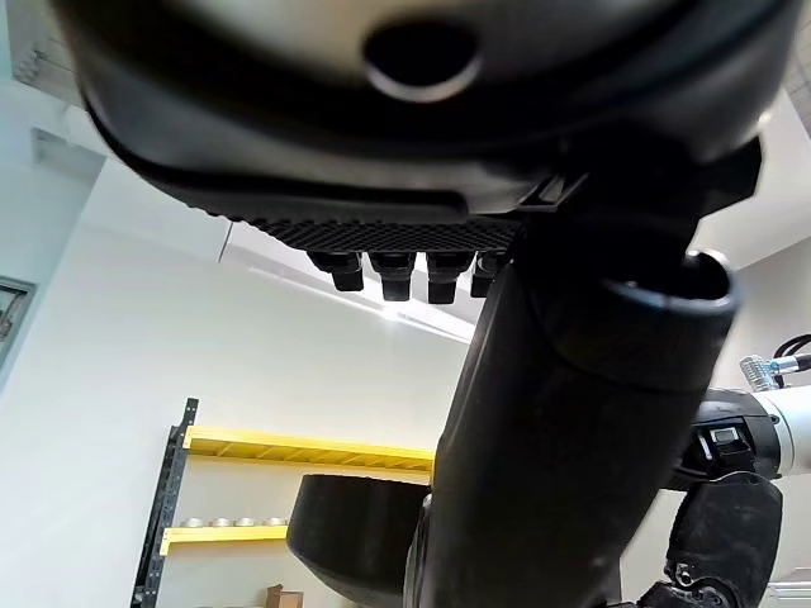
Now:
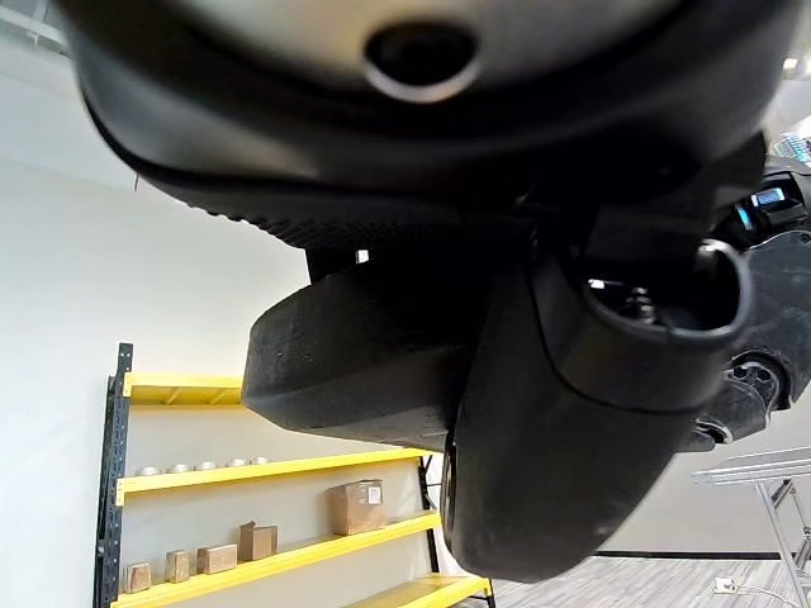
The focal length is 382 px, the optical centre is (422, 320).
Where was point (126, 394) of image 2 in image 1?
[185, 446]
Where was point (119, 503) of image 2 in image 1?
[163, 553]
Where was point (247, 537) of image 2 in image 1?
[274, 601]
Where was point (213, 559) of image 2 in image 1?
out of view
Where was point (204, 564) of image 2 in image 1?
out of view
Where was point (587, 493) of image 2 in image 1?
on the gripper
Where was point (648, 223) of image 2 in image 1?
on the gripper
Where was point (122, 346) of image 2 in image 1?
[189, 401]
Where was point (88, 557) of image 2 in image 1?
[127, 603]
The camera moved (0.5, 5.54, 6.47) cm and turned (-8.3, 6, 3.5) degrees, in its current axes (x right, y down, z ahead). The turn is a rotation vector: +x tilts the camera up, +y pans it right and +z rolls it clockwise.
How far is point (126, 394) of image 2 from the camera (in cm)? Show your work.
Same point in image 1: (185, 446)
Lens distortion: small
Corrected for the turn = (185, 446) rotated by (8.3, -6, -3.5) degrees = (144, 409)
Parallax in x = 144 - 126 = 18 px
Pixels from centre = 144 - 422 = -278 px
Depth = (focal length · move right - pixels from centre · move ahead) / parallax = (382 · 0.5 - (-278) · 6.47) / 18 = (191 - (-1798.66)) / 18 = 1989.66 / 18 = 110.5 cm
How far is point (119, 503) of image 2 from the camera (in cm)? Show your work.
Same point in image 1: (163, 553)
Lens distortion: small
Corrected for the turn = (163, 553) rotated by (8.3, -6, -3.5) degrees = (138, 513)
Parallax in x = 138 - 119 = 19 px
Pixels from centre = 138 - 422 = -284 px
Depth = (focal length · move right - pixels from centre · move ahead) / parallax = (382 · 0.5 - (-284) · 6.47) / 19 = (191 - (-1837.48)) / 19 = 2028.48 / 19 = 106.8 cm
